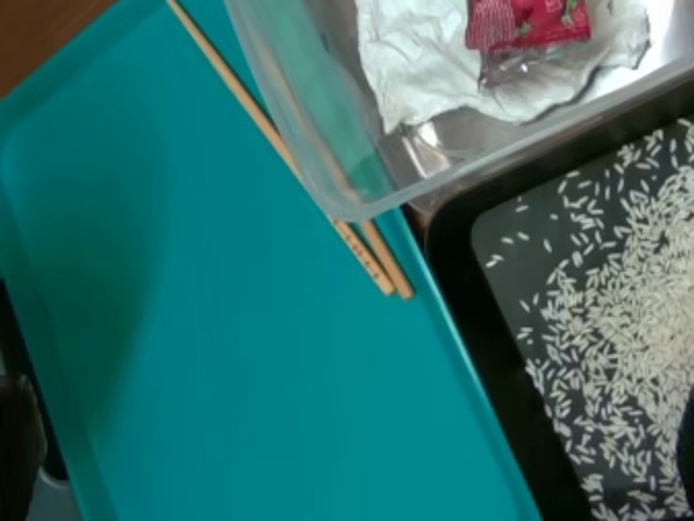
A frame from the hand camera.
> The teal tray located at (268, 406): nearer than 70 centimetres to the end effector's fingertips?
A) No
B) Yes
B
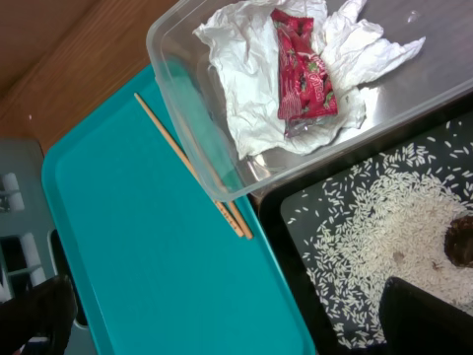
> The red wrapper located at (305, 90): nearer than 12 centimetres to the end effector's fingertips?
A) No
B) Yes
A
